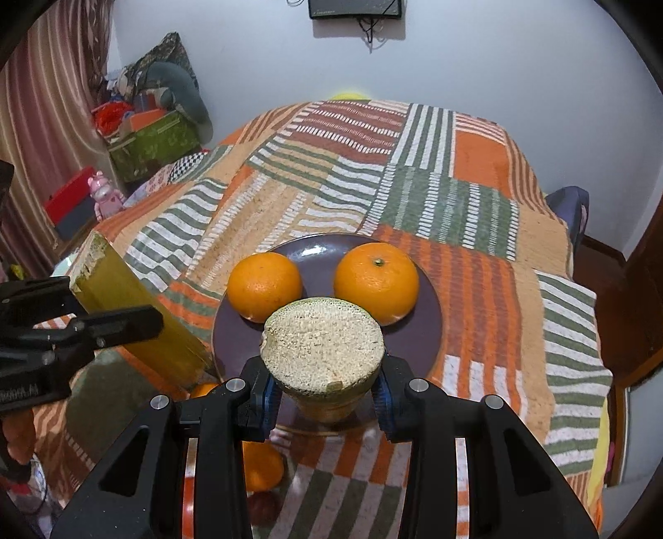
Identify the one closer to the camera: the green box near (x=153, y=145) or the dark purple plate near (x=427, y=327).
The dark purple plate is closest.

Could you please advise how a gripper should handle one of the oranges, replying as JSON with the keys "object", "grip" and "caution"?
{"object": "orange", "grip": "close gently around the widest part from both sides", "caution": "avoid squeezing hard, as it may bruise or roll away"}

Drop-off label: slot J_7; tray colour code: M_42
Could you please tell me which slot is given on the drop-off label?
The drop-off label gives slot J_7.

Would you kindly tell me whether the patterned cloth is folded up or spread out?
Spread out

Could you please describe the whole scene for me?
A dark gripper reaches over a surface covered with a striped, patchwork-style cloth, where a purple plate holds oranges and a pale, rough-topped object. Another dark gripper-like device on the left is next to a yellowish cylinder. Behind them are a pale wall, a striped curtain and a pile of toys and other items.

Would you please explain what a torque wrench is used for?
A torque wrench is used to tighten a nut or bolt to a specific torque.

